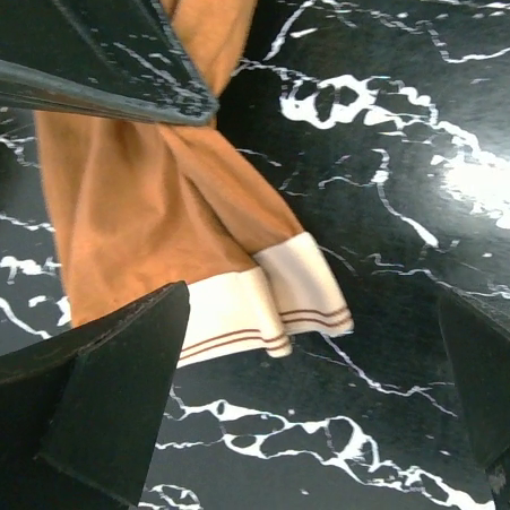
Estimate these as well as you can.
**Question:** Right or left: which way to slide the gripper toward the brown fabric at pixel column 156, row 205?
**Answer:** left

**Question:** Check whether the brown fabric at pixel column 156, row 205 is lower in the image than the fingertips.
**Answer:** no

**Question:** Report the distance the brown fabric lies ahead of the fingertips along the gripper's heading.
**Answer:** around 60 mm

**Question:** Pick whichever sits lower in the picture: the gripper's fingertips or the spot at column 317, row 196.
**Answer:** the gripper's fingertips

